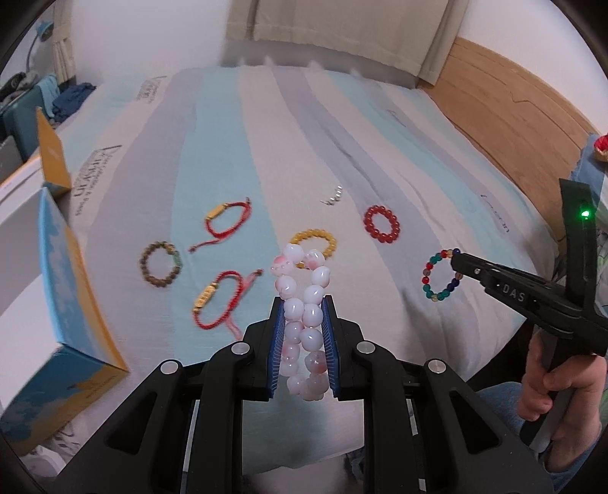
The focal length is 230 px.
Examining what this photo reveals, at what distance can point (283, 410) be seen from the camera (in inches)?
7.73

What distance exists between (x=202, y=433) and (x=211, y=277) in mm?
240

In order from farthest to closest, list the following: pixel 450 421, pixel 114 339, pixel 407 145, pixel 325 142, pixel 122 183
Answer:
pixel 407 145, pixel 325 142, pixel 122 183, pixel 114 339, pixel 450 421

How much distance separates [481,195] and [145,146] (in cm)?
93.3

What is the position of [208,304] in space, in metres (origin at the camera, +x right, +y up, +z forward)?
(-0.106, -0.062, 0.246)

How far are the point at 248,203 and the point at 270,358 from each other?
295 millimetres

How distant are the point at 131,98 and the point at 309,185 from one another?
0.852 meters

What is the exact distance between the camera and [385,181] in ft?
1.541

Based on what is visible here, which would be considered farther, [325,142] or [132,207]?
[325,142]

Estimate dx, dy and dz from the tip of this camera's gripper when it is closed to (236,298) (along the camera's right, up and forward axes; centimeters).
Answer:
(-7.3, -2.0, 12.1)

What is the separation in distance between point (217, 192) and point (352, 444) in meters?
0.396

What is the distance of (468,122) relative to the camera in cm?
90.1

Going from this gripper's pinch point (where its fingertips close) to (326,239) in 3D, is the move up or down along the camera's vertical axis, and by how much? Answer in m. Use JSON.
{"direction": "up", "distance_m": 0.049}

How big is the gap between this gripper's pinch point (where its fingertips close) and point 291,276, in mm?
20

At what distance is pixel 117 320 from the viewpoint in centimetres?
20.2

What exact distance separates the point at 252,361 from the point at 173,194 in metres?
0.348

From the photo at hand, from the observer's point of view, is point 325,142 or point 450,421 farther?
point 325,142

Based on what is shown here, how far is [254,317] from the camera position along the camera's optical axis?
251 mm

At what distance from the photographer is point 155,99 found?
598 millimetres

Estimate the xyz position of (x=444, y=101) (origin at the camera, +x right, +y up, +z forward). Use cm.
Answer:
(85.0, 88.5, 99.7)

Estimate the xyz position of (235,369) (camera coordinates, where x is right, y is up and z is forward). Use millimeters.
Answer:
(-22, -38, 66)

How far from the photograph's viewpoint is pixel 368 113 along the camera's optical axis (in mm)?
761

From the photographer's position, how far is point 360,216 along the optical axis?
0.381m

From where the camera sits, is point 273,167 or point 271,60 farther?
point 271,60

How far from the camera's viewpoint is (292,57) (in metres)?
0.920

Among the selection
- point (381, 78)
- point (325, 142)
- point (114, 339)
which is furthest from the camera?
point (381, 78)

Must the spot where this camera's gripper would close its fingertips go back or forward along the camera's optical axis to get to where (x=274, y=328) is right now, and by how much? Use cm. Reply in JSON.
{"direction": "back", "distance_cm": 3.7}
